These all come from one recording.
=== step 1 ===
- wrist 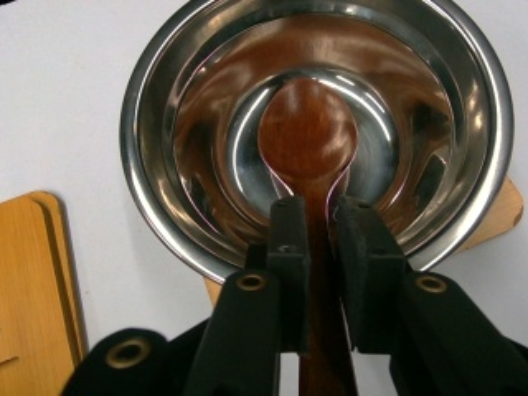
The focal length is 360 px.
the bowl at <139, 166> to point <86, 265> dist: 7cm
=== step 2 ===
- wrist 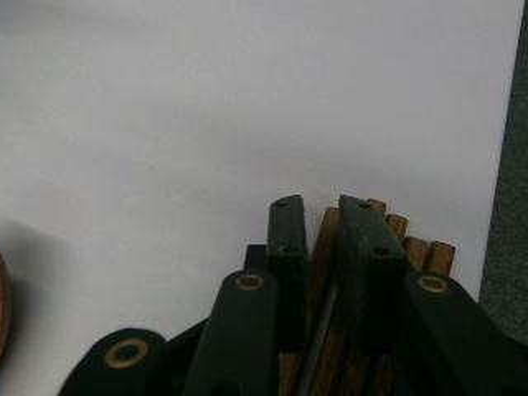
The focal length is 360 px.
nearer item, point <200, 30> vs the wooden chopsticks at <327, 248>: the wooden chopsticks at <327, 248>
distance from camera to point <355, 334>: 7cm
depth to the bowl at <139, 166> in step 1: 13cm
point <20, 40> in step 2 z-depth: 16cm
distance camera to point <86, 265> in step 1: 17cm
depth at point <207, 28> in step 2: 15cm
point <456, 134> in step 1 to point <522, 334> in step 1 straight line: 9cm
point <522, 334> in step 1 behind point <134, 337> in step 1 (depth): 8cm
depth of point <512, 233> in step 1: 15cm
